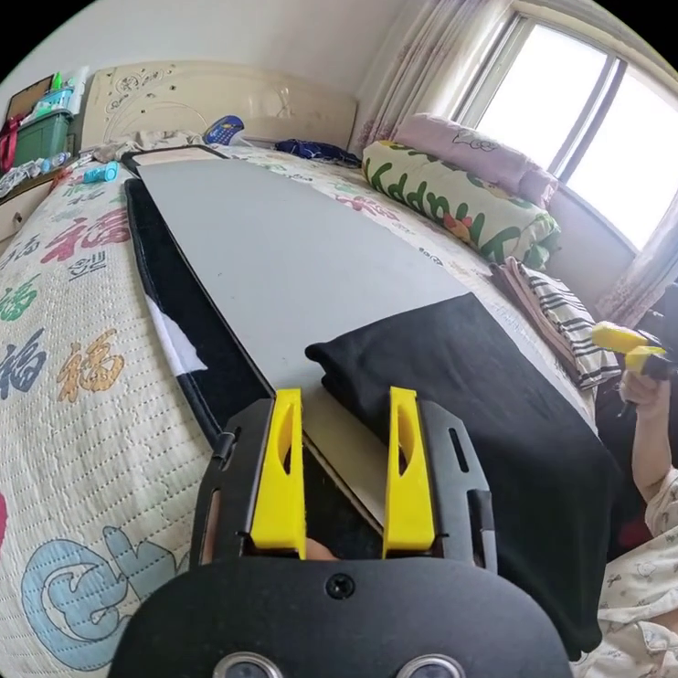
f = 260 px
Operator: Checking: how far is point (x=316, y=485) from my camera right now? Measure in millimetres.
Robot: It's 194 millimetres away.
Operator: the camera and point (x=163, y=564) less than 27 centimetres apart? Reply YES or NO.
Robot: YES.
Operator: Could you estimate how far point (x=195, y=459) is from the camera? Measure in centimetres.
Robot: Depth: 18.1 centimetres.
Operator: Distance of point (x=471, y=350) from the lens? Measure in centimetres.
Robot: Depth: 35.7 centimetres.
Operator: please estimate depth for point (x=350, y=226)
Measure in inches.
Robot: Close to 27.7 inches.
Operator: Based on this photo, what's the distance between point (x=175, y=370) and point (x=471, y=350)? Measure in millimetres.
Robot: approx 389 millimetres
